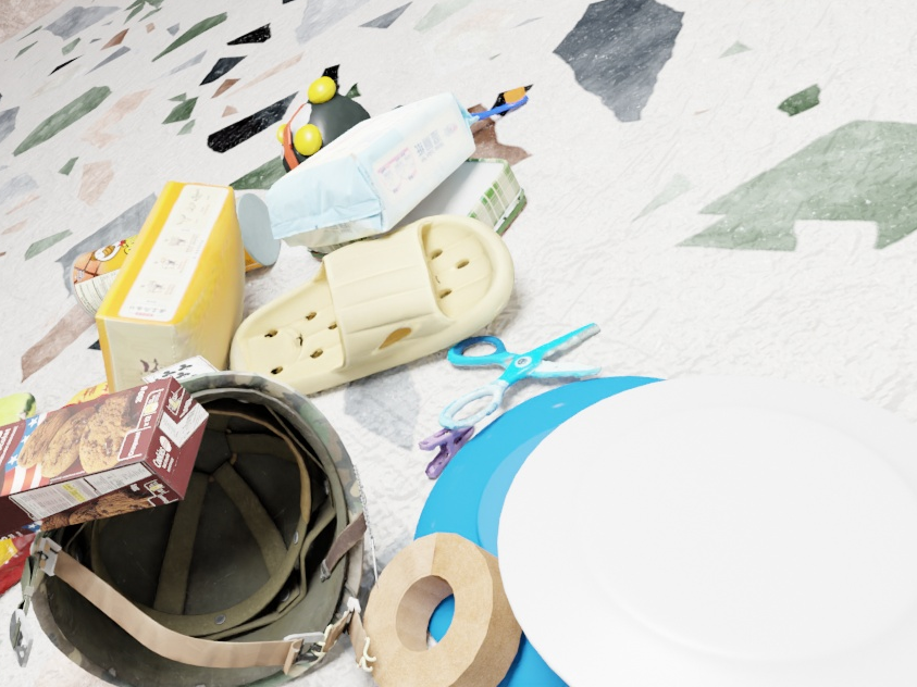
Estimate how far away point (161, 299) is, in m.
0.81
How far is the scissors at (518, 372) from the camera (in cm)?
71.1
